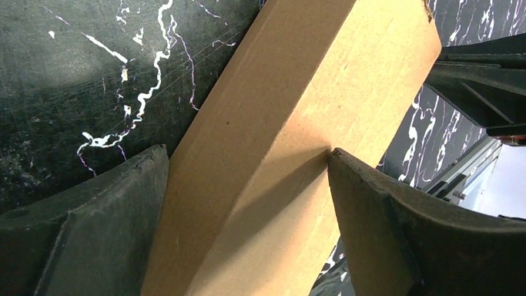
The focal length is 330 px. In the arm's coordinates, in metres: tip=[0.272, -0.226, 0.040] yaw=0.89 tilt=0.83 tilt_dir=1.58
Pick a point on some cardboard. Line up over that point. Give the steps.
Cardboard: at (323, 75)
Spot straight below the gripper: (245, 153)
Gap right in the image ≈ 0.016 m
Gap up in the image ≈ 0.039 m
Image right, in the arm's axes = (cos(yaw), sin(yaw)) = (cos(0.89), sin(0.89)) = (0.629, 0.777)
Image up, in the arm's axes = (-sin(yaw), cos(yaw)) = (-0.777, 0.629)
Move = gap right * image right + gap up * image up = 0.016 * (0.629, 0.777) + 0.039 * (-0.777, 0.629) = (-0.020, 0.037) m
New position = tip + move = (0.272, -0.226) + (-0.020, 0.037) = (0.252, -0.189) m
Length of the move = sqrt((-0.020)^2 + 0.037^2) = 0.042 m
Already lined up (within 0.02 m)? 0.042 >= 0.02, so no
